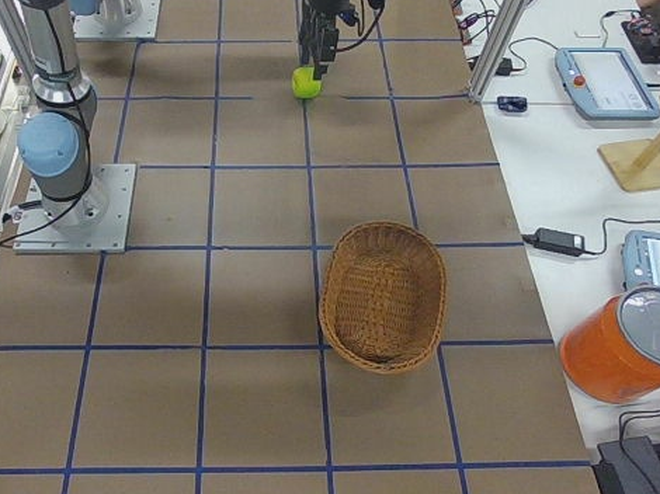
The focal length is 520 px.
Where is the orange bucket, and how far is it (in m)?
(635, 343), 0.919 m
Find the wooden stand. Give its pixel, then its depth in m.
(635, 166), 1.373 m
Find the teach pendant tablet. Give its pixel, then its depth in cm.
(600, 83), 151.3 cm
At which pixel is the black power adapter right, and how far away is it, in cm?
(546, 239), 125.3 cm
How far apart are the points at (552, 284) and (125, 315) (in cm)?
98.0
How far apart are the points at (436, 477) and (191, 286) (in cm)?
60.9
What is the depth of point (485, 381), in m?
1.023
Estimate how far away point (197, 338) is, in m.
1.071
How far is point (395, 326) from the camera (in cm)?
106.3
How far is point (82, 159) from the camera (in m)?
1.081
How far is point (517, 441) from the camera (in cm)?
96.5
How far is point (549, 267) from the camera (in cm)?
123.7
